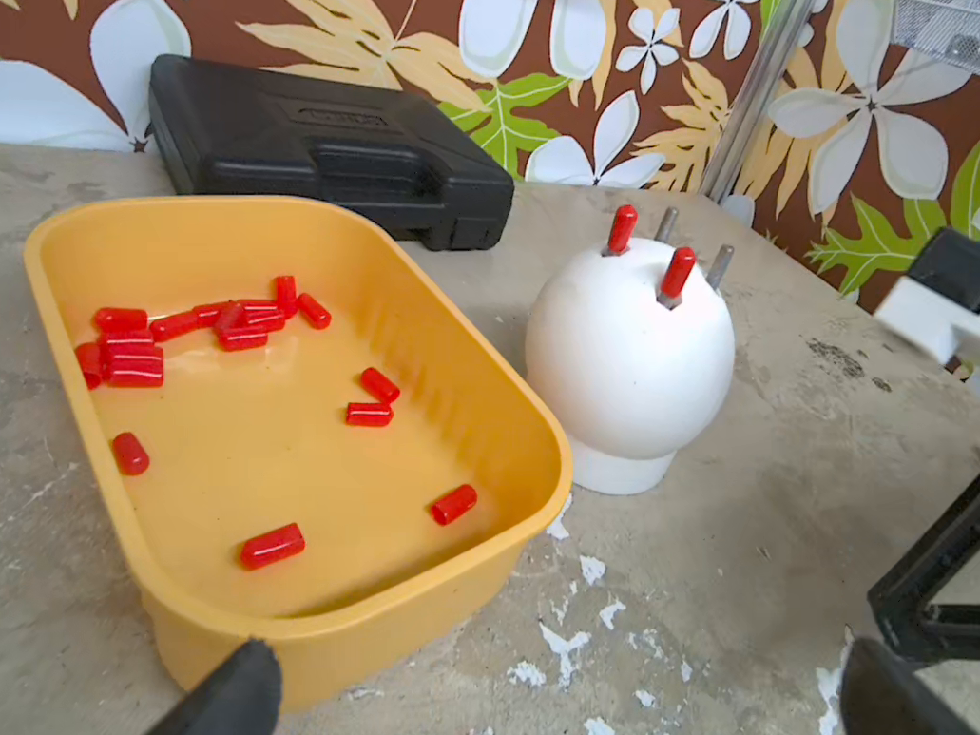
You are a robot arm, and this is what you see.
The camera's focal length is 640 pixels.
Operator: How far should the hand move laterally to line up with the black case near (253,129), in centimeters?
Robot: left: 21.0 centimeters
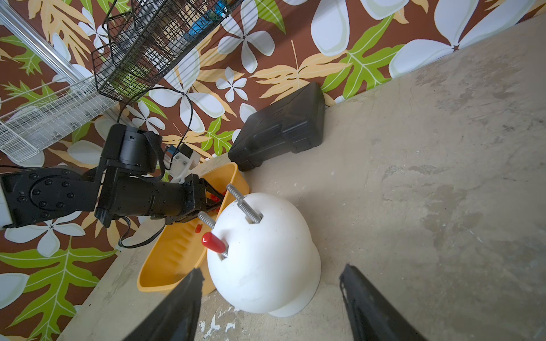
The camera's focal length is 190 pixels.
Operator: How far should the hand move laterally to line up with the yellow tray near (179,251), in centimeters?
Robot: left: 19.2 centimeters
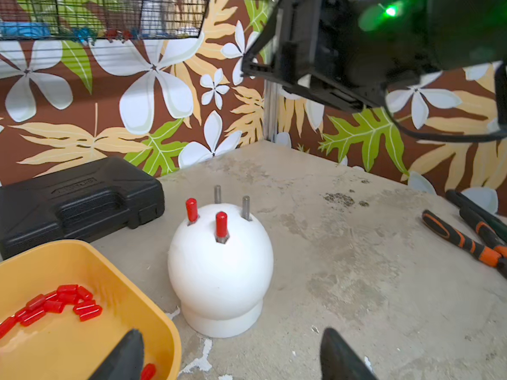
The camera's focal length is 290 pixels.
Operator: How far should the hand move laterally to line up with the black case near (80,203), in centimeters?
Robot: left: 23.4 centimeters
